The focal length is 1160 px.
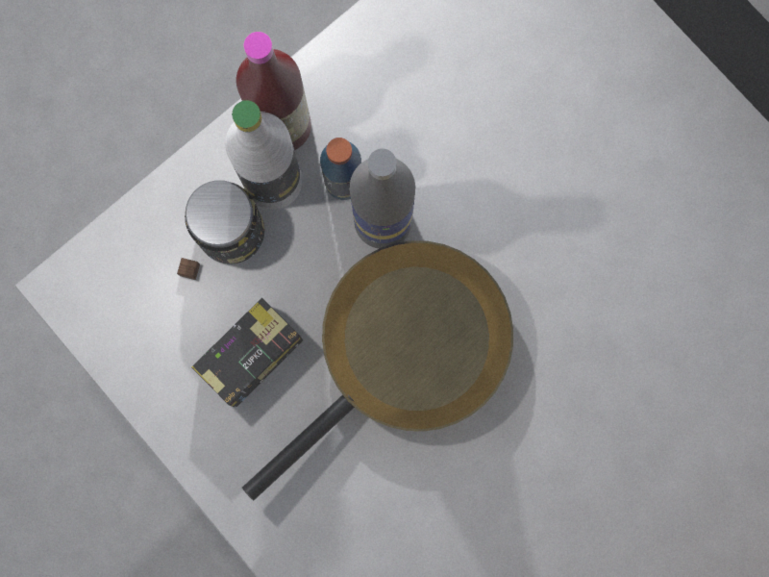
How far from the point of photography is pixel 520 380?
4.873 feet

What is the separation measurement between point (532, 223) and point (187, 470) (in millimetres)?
545

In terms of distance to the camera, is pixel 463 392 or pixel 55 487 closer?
pixel 463 392

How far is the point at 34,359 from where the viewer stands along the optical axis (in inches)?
91.02

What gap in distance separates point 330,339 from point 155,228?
0.278 metres

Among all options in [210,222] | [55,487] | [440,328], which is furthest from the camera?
[55,487]

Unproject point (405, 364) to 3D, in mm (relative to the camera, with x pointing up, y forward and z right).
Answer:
(-98, 1484, 26)

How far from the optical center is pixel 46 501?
7.452 feet

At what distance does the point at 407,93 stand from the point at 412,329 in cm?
31.6

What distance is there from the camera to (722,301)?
4.920 ft

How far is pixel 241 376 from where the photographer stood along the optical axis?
1.415 meters

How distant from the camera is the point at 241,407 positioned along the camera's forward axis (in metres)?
1.481

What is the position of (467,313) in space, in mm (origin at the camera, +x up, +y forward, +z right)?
(-33, 1494, 107)

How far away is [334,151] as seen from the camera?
136.7cm

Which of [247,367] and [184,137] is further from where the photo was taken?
[184,137]

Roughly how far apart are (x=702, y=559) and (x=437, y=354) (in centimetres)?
41.8

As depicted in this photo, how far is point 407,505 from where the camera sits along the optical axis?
4.799ft
